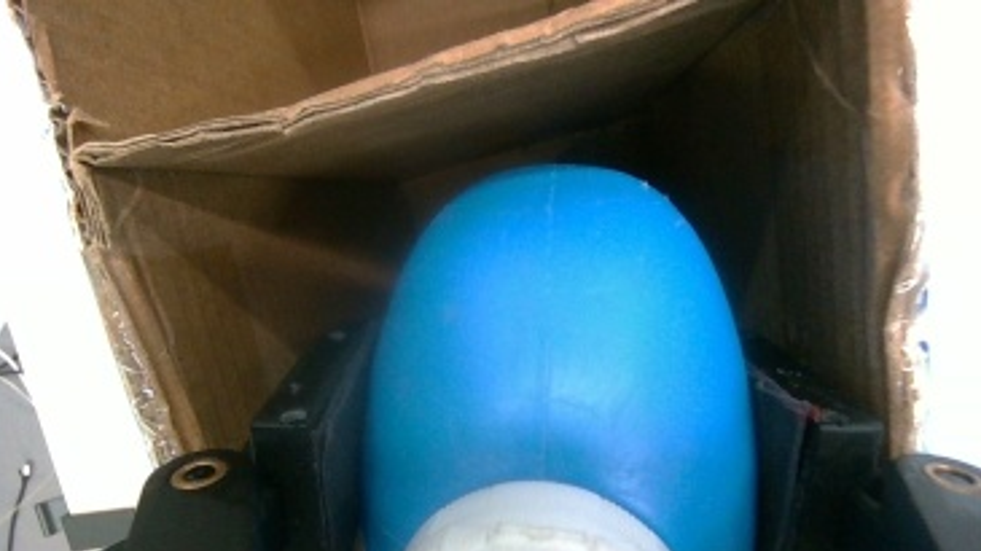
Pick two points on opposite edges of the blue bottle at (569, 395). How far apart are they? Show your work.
True size ≈ 5.1 cm
Edges: (372, 375), (749, 414)
Size in the image = sqrt((749 - 372)^2 + (414 - 375)^2) = 379 px
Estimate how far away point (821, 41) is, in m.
0.070
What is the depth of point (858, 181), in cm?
6.8
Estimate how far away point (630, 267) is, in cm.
7.7
